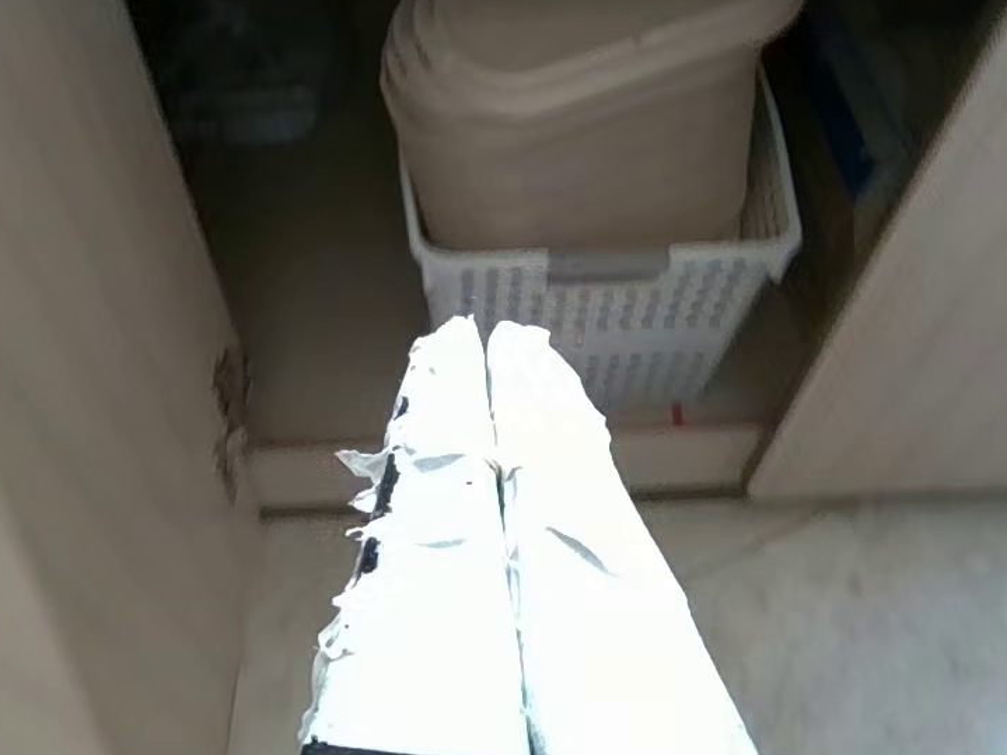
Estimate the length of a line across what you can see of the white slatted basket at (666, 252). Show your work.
Physical span ~ 25.1 cm
Opposite edges: (430, 308), (798, 222)
Apparent span = sqrt((798 - 430)**2 + (308 - 222)**2) = 378 px
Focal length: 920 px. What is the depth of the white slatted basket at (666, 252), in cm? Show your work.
Depth = focal length * physical span / apparent span = 920 * 25.1 / 378 = 61.1 cm
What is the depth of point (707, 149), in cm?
58.4
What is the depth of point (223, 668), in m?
0.646
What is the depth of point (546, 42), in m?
0.519
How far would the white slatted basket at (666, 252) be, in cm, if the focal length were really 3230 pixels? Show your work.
Depth = focal length * physical span / apparent span = 3230 * 25.1 / 378 = 214.5 cm
